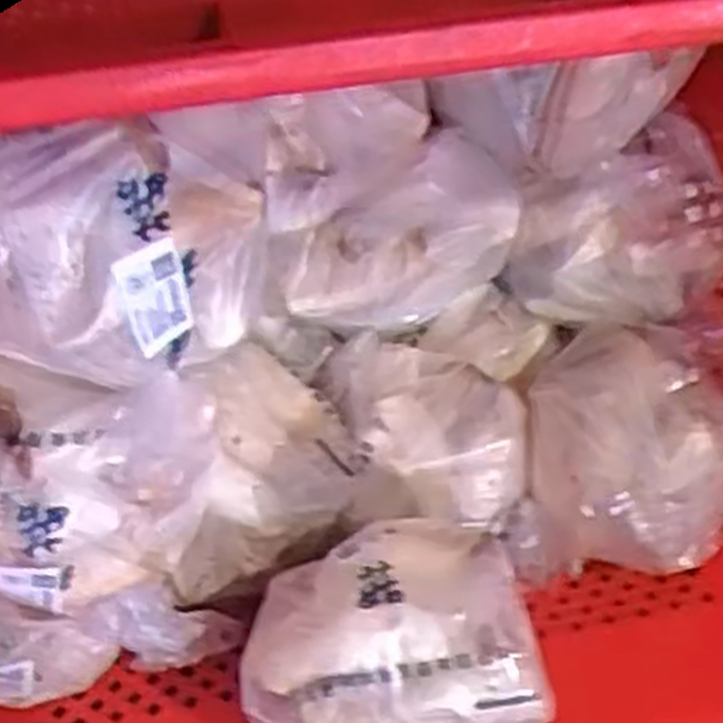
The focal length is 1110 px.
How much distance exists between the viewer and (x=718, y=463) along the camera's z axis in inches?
24.95

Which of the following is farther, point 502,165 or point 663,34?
point 502,165

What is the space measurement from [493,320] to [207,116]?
255 millimetres

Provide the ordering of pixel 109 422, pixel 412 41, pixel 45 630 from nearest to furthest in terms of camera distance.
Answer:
pixel 412 41, pixel 109 422, pixel 45 630

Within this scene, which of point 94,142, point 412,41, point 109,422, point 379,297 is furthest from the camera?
point 379,297

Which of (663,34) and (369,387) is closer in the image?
(663,34)

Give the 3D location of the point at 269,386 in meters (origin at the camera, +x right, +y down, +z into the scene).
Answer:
(-0.053, 0.014, 0.631)

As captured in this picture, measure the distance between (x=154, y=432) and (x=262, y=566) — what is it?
15.5 centimetres

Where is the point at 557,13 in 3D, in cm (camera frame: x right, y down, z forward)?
(6.2, -11.0, 34.8)

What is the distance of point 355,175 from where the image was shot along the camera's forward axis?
0.61m

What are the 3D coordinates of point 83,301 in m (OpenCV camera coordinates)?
(-0.119, -0.026, 0.469)

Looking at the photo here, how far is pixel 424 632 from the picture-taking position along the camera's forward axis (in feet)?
1.76

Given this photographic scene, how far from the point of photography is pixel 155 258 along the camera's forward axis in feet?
1.56

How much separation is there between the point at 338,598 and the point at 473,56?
301mm

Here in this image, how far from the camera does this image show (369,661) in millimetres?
539

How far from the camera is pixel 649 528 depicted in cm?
61.4

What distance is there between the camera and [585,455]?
649 mm

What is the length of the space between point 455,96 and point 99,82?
12.16 inches

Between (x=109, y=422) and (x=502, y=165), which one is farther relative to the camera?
(x=502, y=165)

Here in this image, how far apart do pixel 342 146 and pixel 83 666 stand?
1.062ft

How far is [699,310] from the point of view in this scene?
67.2 centimetres

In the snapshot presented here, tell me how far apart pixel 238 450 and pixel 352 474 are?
0.07 metres

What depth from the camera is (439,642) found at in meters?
0.53
